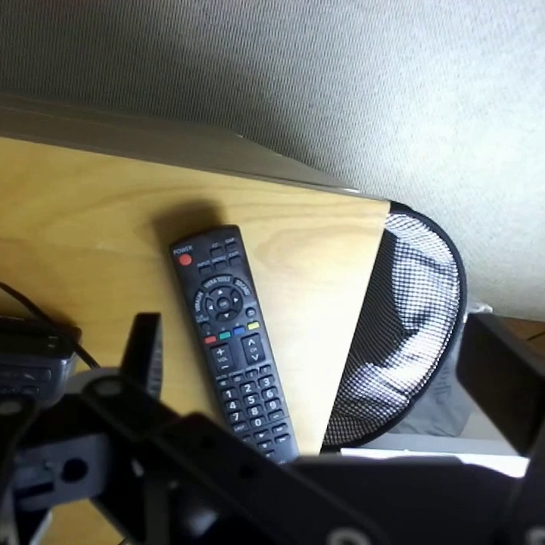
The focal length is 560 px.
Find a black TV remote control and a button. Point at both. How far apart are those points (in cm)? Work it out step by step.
Black TV remote control: at (209, 254), depth ≈ 37.5 cm
Button: at (219, 350), depth ≈ 39.7 cm
Offset across the image ≈ 6.8 cm
Depth offset = 39.7 - 37.5 = 2.2 cm
Distance = √(offset across the image² + depth offset²) = √(6.8² + 2.2²) = 7.1 cm
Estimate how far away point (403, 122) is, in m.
1.143
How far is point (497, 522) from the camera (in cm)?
8.0
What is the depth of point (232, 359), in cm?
40.1
